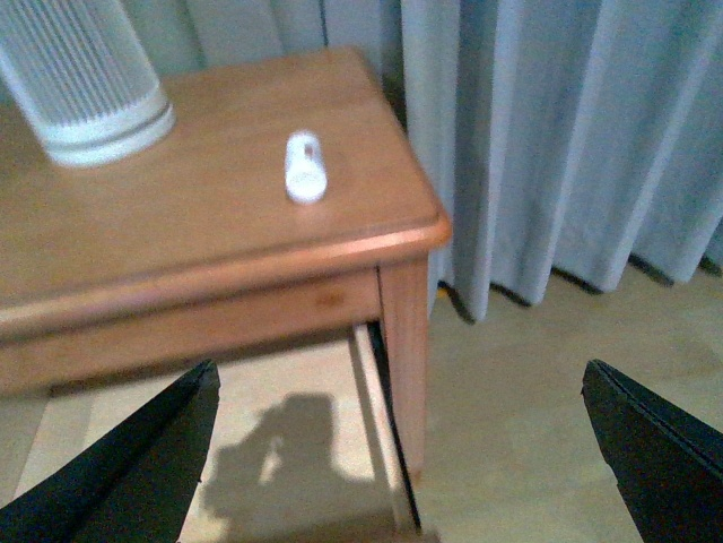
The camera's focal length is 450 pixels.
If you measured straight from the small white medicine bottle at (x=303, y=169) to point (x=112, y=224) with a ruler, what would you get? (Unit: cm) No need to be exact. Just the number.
16

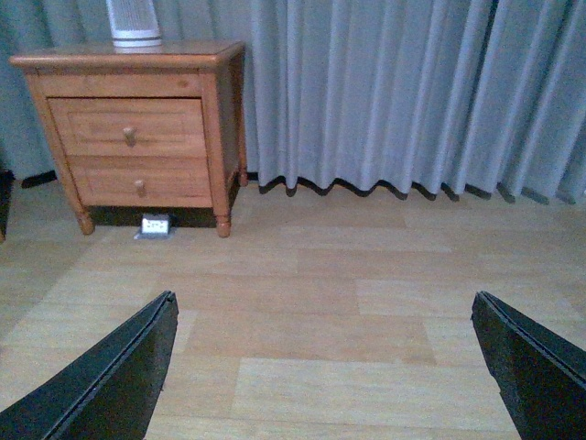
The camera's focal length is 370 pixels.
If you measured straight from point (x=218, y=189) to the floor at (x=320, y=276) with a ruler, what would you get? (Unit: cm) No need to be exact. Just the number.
35

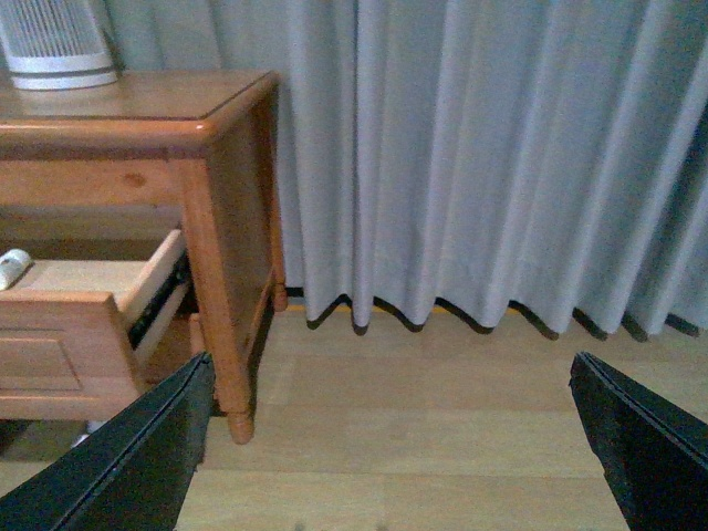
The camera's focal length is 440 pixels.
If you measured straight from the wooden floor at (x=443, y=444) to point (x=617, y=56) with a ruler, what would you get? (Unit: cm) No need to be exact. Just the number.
66

